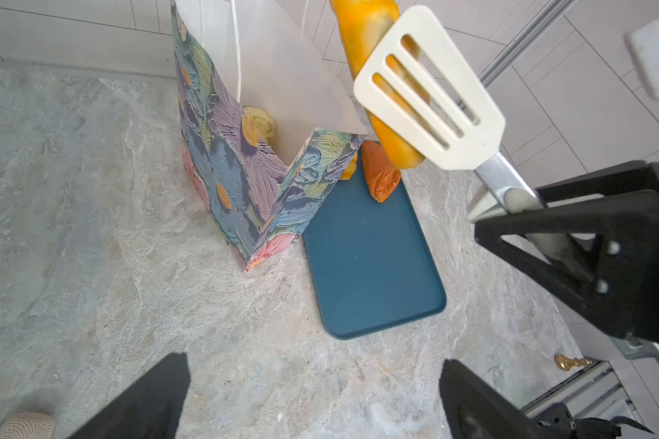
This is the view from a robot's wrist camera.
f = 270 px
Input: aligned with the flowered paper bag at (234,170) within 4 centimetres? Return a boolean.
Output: false
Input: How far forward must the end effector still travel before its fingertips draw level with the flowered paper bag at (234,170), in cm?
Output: 22.6 centimetres
